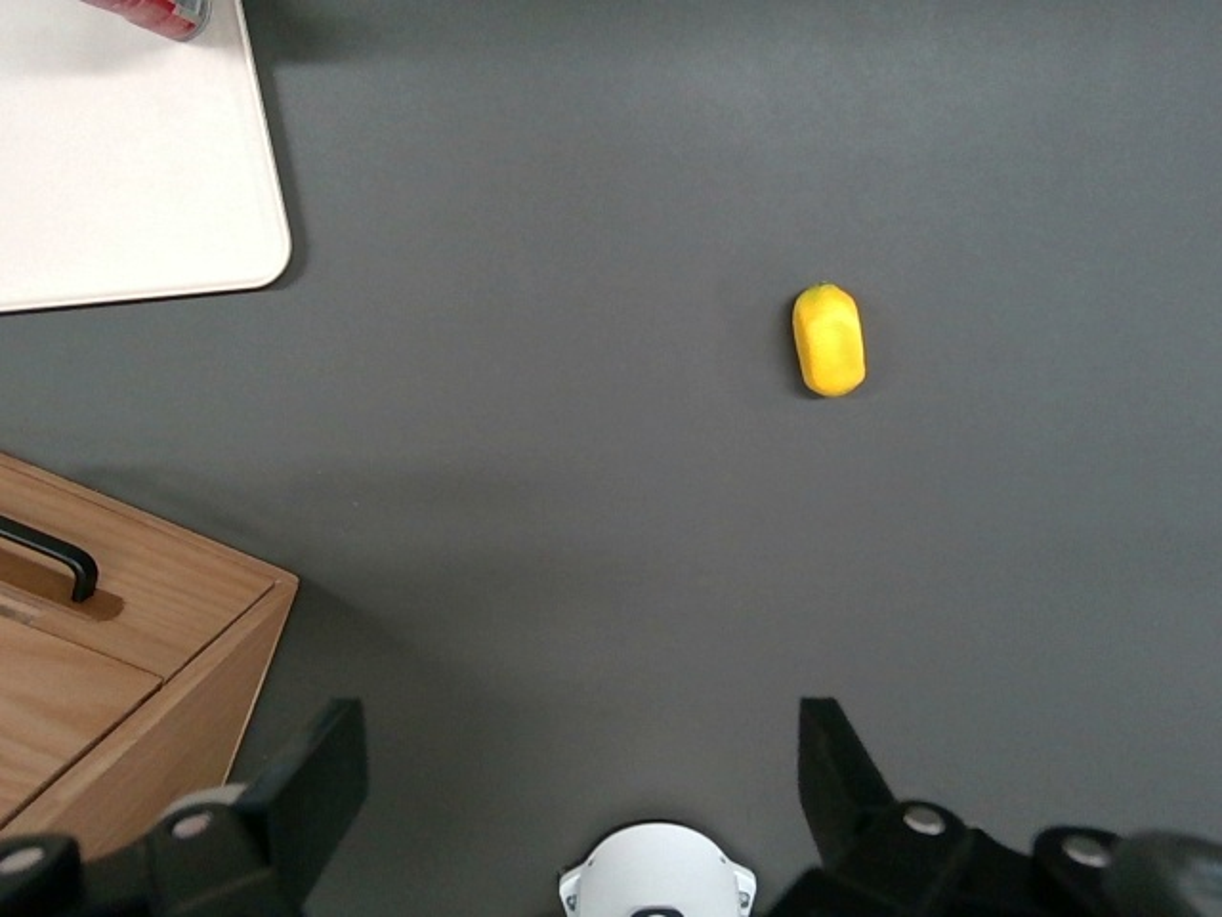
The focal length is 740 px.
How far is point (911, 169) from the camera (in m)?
0.526
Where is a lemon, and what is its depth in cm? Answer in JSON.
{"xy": [831, 339], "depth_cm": 51.5}
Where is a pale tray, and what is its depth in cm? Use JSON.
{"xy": [117, 191], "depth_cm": 53.0}
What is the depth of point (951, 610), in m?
0.626
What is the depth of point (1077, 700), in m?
0.651
